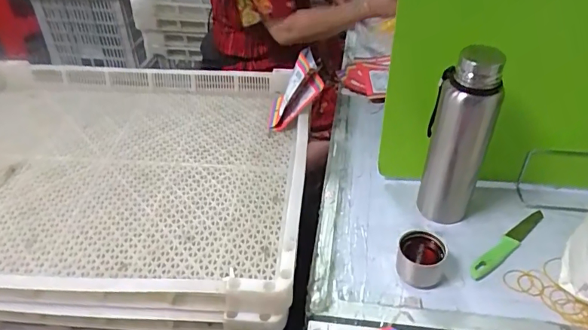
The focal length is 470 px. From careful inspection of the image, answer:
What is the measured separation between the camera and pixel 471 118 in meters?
0.59

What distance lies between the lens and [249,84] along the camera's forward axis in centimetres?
90.0

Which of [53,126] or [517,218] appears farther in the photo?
[53,126]

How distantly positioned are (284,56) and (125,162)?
0.45 m

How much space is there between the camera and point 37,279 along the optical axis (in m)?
0.57

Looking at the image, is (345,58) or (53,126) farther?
(345,58)

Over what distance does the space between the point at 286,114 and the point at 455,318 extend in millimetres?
424

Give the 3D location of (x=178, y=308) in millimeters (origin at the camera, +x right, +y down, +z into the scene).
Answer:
(-143, 178, 580)

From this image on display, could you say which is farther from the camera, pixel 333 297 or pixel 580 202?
pixel 580 202

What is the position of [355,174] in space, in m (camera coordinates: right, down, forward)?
(0.102, 0.016, 0.772)

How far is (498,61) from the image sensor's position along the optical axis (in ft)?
1.76

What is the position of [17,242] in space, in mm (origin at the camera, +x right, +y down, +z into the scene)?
(-379, 106, 644)

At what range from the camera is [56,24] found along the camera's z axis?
190.9 cm

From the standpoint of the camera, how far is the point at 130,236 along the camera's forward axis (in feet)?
2.14

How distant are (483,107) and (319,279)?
0.30 m

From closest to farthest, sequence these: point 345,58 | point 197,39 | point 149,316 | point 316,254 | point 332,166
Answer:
1. point 149,316
2. point 316,254
3. point 332,166
4. point 345,58
5. point 197,39

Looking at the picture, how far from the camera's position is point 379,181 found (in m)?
0.77

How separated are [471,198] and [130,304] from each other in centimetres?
50.9

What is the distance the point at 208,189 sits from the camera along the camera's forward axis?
0.72 m

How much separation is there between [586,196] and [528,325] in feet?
0.86

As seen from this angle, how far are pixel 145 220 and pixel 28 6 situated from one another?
1745 mm

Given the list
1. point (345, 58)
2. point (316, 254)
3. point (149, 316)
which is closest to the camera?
point (149, 316)

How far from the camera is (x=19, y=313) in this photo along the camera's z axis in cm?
60.4
